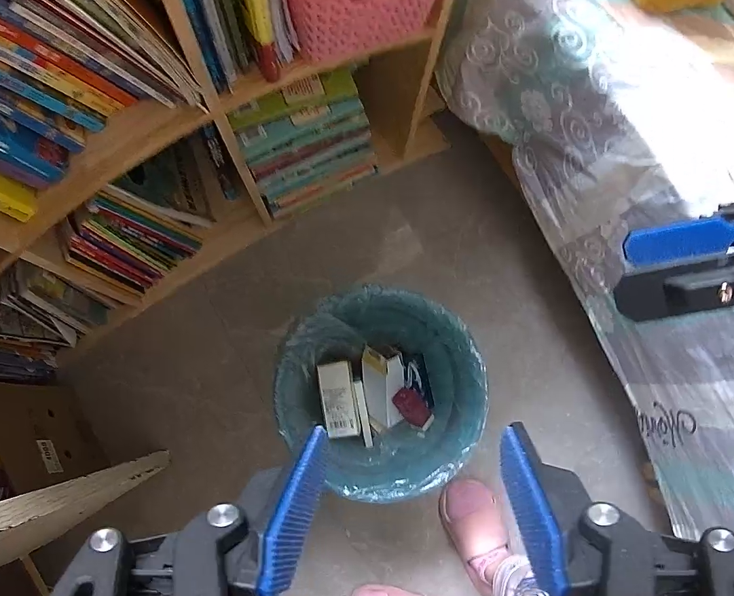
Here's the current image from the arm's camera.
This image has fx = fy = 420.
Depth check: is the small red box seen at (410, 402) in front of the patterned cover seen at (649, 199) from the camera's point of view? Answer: no
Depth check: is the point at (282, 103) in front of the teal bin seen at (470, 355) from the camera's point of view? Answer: no
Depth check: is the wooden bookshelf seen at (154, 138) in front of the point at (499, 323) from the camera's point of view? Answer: yes
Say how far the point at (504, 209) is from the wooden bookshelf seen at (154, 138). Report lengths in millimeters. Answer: approximately 644 millimeters
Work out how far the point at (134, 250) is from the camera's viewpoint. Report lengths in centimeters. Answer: approximately 59.8 centimeters
